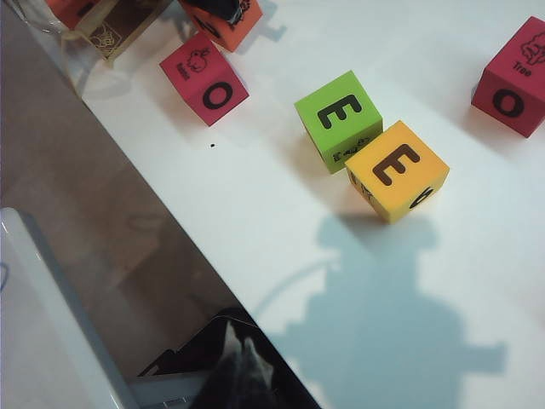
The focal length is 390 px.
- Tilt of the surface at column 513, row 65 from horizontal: 1 degree
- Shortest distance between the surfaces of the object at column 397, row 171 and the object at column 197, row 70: 13.5 centimetres
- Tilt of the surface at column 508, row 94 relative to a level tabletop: 90 degrees
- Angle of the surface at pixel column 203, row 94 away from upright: 4 degrees
